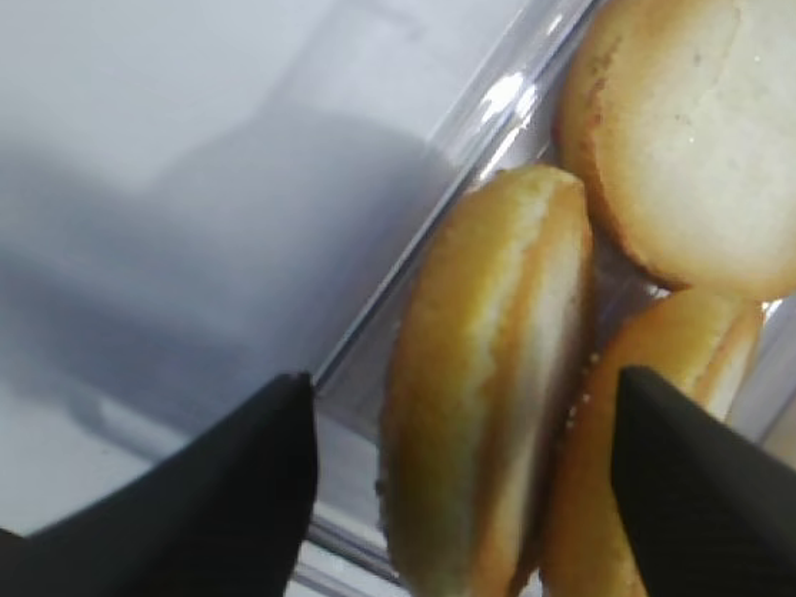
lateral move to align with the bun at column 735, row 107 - 69 millimetres to the right.
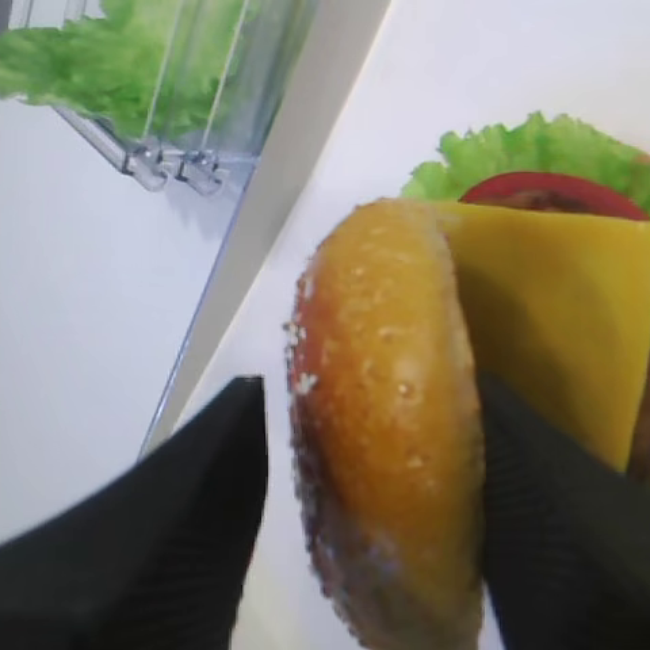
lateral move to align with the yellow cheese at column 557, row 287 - 44 millimetres to the right.
